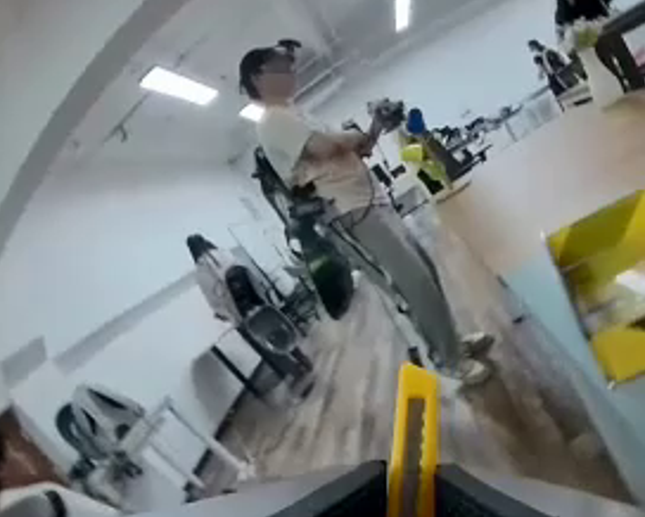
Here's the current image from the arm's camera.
Input: quick check: pixel 591,375 or pixel 615,487 closer to cam? Tell me briefly.
Output: Closer: pixel 591,375
Input: Of pixel 181,300 and pixel 465,428, which has the smaller depth? Tell me briefly.
Output: Looks like pixel 465,428.
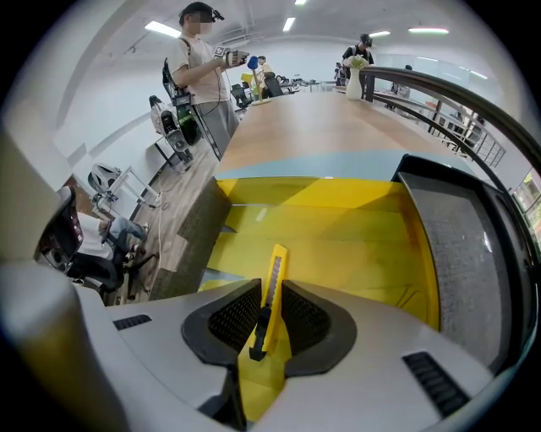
Input: quick check: the utility knife near 275,274 or the yellow box near 303,191 closer to cam? Tell me briefly.
Output: Closer: the utility knife
Input: Of pixel 352,270 and pixel 209,253, which has the smaller depth? Tell me briefly.
Output: Looks like pixel 352,270.
